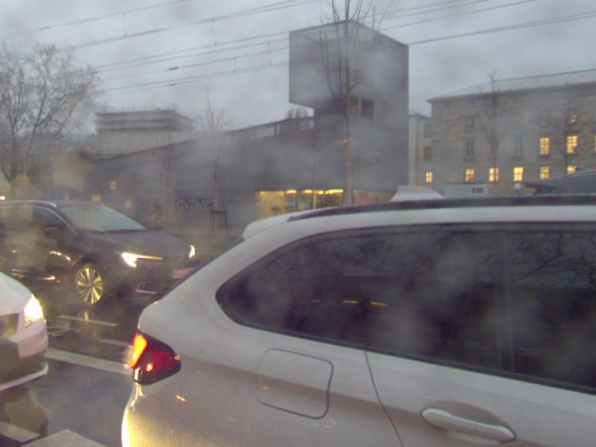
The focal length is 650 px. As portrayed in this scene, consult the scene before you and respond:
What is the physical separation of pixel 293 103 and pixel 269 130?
8.53ft

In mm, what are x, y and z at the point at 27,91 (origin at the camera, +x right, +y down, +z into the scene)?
(-29263, -13985, 66456)

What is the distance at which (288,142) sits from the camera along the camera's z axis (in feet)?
151

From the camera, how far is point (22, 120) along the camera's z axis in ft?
217

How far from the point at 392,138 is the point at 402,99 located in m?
3.43

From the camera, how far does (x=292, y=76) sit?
45783 millimetres

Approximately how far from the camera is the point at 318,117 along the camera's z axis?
160 ft

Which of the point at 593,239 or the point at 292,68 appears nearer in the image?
the point at 593,239

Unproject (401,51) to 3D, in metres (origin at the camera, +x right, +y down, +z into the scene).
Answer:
(7.49, -12.49, 50.74)

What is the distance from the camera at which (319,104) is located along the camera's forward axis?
4790 centimetres

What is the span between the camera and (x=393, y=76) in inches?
1938

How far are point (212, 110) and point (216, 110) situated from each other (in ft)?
0.57

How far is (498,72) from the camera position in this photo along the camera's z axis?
21373mm

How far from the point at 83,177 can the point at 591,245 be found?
59036mm

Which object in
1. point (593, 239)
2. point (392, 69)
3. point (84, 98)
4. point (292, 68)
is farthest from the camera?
point (84, 98)

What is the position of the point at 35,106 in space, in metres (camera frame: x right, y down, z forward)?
(-28.56, -12.49, 67.06)

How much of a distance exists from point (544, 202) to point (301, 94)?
4428cm

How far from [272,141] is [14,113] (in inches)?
1370

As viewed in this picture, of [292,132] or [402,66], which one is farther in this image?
[402,66]

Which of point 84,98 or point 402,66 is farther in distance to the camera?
point 84,98

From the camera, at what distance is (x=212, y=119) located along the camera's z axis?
25803 mm

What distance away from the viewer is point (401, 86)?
50.6 m

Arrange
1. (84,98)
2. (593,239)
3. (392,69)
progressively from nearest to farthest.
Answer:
(593,239), (392,69), (84,98)
